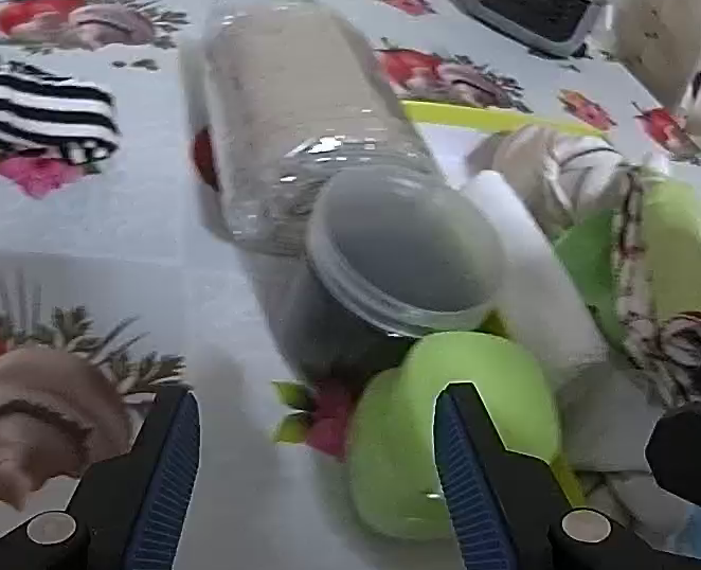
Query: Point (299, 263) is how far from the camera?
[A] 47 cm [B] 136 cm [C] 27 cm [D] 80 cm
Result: C
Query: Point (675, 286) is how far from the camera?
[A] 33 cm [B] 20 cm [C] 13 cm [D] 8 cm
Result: B
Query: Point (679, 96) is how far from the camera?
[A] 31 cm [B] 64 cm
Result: B
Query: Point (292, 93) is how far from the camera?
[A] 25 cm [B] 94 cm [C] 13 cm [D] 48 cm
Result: A
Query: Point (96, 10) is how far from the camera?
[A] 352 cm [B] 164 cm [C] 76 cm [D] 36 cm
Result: D
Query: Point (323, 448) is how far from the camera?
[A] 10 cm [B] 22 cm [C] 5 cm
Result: B
